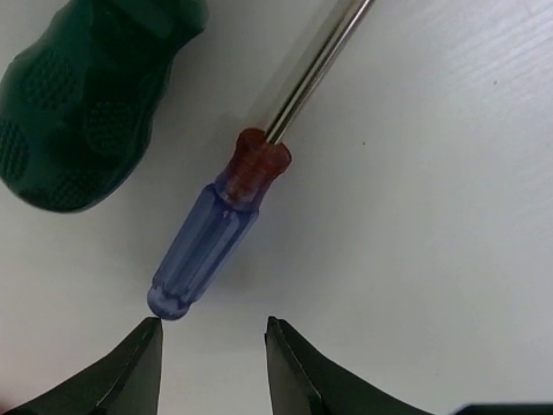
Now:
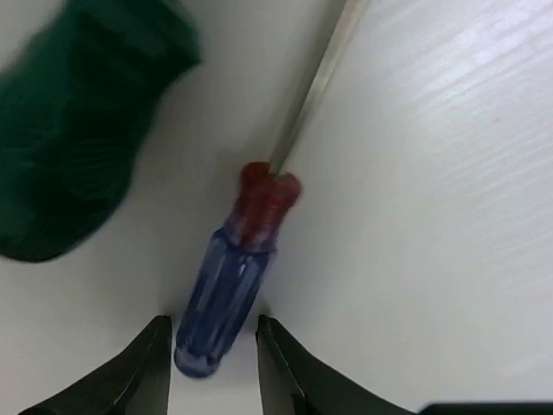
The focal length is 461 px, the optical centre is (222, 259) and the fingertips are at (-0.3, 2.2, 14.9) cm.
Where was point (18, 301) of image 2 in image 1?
[49, 249]
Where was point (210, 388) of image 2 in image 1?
[207, 357]
